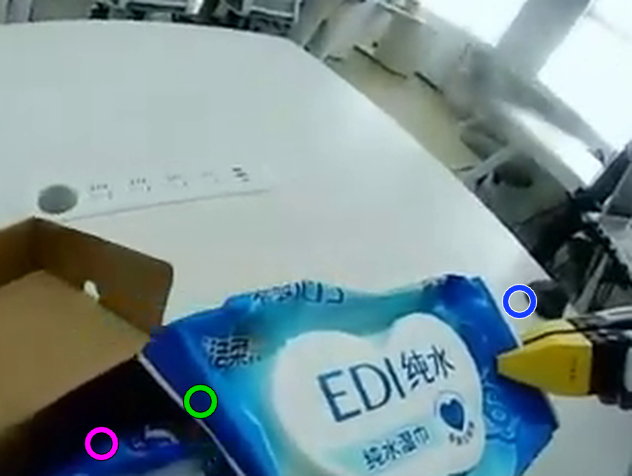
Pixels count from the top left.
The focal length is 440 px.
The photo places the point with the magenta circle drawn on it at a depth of 0.184 m.
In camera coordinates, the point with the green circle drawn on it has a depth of 0.109 m.
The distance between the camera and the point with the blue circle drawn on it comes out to 0.579 m.
